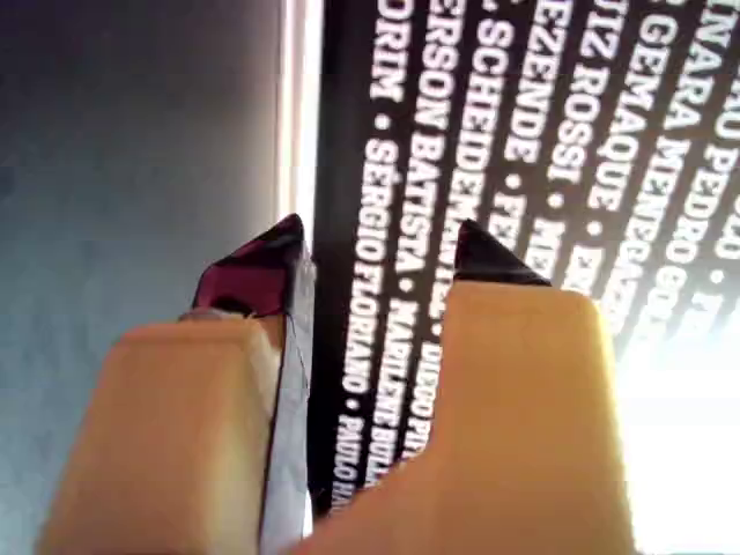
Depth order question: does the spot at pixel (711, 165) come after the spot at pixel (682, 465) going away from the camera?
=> no
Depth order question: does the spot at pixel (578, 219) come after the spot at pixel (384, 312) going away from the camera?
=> no
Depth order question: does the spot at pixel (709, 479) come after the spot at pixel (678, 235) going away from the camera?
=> yes
